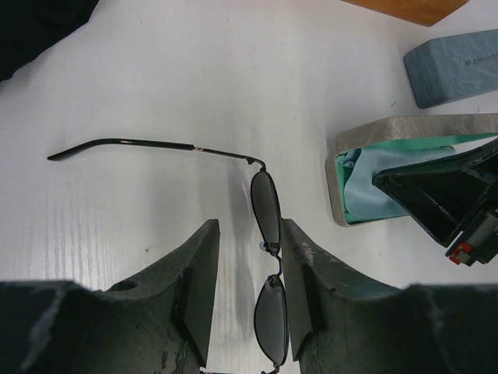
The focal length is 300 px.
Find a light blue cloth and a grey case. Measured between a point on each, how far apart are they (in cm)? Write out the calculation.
Light blue cloth: at (366, 202), depth ≈ 28.5 cm
Grey case: at (450, 68), depth ≈ 31.2 cm
Gap in the image plane ≈ 16.9 cm
Depth gap = 31.2 - 28.5 = 2.7 cm
Distance = √(gap in the image plane² + depth gap²) = √(16.9² + 2.7²) = 17.1 cm
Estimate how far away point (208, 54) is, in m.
0.253
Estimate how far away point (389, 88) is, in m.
0.324
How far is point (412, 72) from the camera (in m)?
0.329
